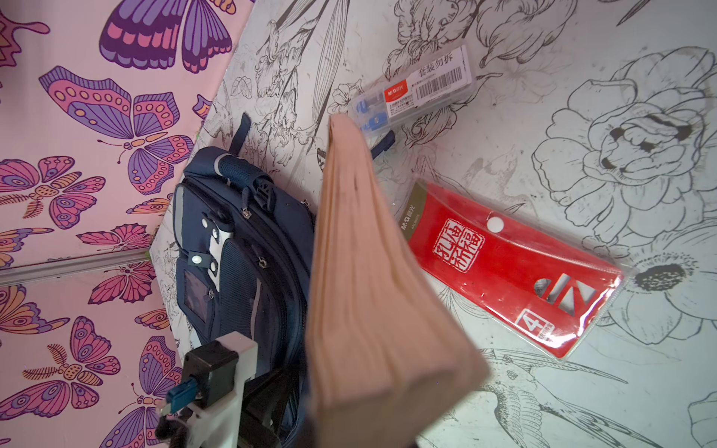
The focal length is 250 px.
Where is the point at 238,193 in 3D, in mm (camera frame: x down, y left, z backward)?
(-34, 163, -363)

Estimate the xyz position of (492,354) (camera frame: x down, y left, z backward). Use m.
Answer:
(0.116, -0.128, -0.229)

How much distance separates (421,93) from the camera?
0.749 feet

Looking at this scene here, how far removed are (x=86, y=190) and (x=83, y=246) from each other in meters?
0.245

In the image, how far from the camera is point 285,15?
0.348 meters

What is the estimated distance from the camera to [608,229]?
0.177 meters

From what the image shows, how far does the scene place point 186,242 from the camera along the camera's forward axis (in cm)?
45.3

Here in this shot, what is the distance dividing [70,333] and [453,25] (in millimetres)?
1029

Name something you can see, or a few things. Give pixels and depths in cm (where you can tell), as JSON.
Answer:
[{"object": "clear plastic pen box", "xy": [418, 87]}, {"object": "flat red plastic pouch", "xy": [504, 268], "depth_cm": 21.0}]

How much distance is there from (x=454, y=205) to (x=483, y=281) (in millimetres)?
67

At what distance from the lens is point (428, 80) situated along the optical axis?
22.3 centimetres

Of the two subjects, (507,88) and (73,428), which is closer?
(507,88)

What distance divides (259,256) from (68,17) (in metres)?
0.390

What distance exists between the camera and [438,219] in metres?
0.240

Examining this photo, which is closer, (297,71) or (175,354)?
(297,71)

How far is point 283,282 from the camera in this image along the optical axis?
287mm

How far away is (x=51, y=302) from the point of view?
662mm

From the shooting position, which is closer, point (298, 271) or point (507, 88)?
point (507, 88)
